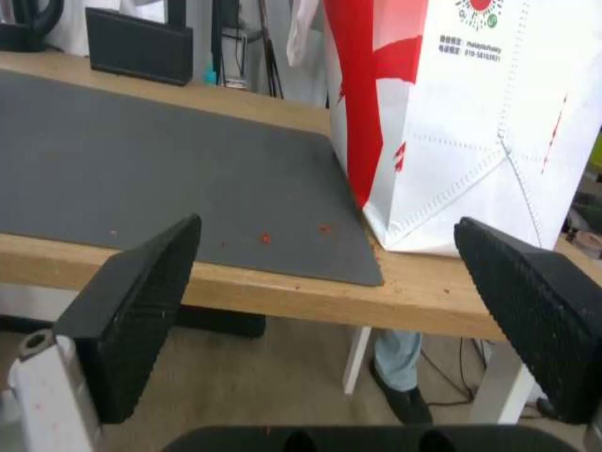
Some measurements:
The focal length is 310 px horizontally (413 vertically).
### What's the distance from my viewpoint to the spot at pixel x=220, y=193? Reply in plain English.
The range from the camera to the spot at pixel x=220, y=193 is 34.5 cm.

### Determine whether the spot at pixel x=549, y=377 is positioned farther from the camera than the spot at pixel x=349, y=345. Reply YES or NO.
NO

### Which has the larger depth value, the spot at pixel x=425, y=270 or the spot at pixel x=197, y=150? Reply in plain English.
For the spot at pixel x=425, y=270 versus the spot at pixel x=197, y=150, the deeper object is the spot at pixel x=197, y=150.

### Is the spot at pixel x=61, y=202 or is the spot at pixel x=137, y=315 the farther one from the camera? Reply in plain English.
Between the spot at pixel x=61, y=202 and the spot at pixel x=137, y=315, the greater distance from the camera belongs to the spot at pixel x=61, y=202.

### how far away is the spot at pixel x=349, y=345 from the spot at pixel x=137, y=315
Reply in plain English.
The distance of the spot at pixel x=137, y=315 from the spot at pixel x=349, y=345 is about 143.8 cm.

### what's the real distance the spot at pixel x=549, y=377 to the spot at pixel x=61, y=202
Reply in plain English.
The straight-line distance between the spot at pixel x=549, y=377 and the spot at pixel x=61, y=202 is 34.4 cm.

